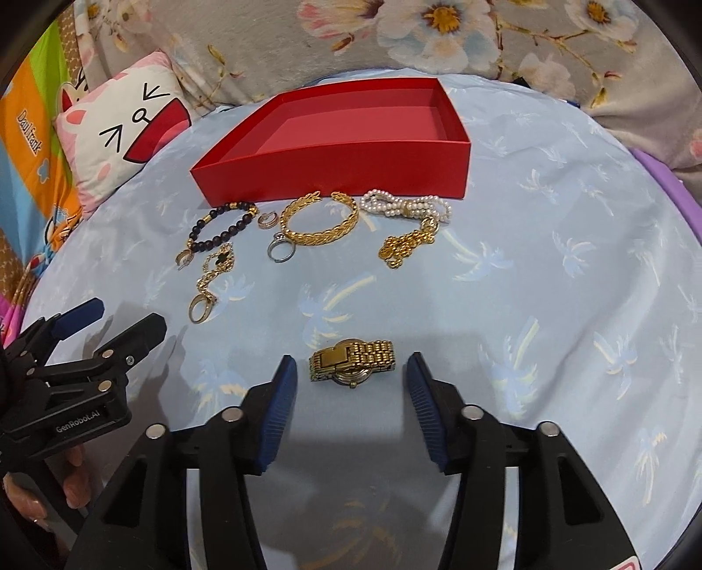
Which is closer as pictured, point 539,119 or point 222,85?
point 539,119

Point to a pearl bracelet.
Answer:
[404,206]

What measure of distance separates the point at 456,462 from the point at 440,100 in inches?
14.43

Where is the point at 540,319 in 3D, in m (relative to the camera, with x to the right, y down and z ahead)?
(0.106, 0.014, 0.127)

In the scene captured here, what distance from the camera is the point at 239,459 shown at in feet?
0.202

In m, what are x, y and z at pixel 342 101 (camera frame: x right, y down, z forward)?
(-0.015, -0.287, 0.331)

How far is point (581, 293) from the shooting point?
0.425ft

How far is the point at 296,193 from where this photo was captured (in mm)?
215

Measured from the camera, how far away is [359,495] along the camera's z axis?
0.093 m

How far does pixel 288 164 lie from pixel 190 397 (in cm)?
17.8

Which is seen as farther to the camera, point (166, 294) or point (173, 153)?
point (173, 153)

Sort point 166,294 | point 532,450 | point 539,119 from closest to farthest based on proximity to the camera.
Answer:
point 532,450 → point 166,294 → point 539,119

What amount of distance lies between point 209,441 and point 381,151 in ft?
0.622

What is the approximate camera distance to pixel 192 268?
7.54 inches

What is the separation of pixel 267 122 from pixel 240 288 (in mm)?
282

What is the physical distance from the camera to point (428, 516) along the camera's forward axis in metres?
0.083

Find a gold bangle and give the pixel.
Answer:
(318, 239)

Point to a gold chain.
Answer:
(404,246)

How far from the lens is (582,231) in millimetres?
160

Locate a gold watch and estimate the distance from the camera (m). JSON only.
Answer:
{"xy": [351, 362], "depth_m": 0.119}

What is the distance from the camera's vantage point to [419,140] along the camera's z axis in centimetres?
15.9
